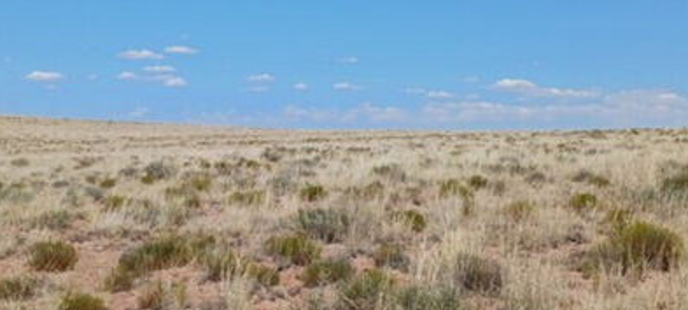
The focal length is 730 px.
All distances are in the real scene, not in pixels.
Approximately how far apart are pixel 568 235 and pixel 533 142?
2787cm

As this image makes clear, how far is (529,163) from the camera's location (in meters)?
21.4

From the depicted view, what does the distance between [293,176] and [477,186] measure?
5.42 meters

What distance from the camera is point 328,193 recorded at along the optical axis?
52.4ft

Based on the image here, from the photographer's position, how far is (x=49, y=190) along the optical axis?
17.7 m

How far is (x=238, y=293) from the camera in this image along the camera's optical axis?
23.7ft

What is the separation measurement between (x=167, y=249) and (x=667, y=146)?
23.1 metres

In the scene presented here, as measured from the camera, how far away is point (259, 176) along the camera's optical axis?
20017 mm

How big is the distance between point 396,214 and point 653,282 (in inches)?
199

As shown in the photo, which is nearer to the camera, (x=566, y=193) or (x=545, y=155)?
(x=566, y=193)

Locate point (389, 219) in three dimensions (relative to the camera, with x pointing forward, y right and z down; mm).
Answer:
(12286, 726, 1074)

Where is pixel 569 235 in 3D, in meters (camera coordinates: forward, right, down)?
(10.89, 3.19, 1.15)

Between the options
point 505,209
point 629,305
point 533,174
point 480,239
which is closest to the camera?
point 629,305

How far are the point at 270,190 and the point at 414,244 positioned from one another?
6.53 metres

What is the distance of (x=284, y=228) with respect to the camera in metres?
11.6

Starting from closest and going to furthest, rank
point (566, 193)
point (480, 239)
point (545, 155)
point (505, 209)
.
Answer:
point (480, 239) → point (505, 209) → point (566, 193) → point (545, 155)

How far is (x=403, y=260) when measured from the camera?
30.9 feet

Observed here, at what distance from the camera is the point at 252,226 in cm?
1174

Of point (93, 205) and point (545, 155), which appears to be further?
point (545, 155)

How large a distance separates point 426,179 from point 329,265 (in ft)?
31.0

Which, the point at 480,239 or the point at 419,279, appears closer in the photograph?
the point at 419,279

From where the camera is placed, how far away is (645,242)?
9.35m

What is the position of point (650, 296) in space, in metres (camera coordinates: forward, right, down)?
(7.20, 2.82, 1.32)
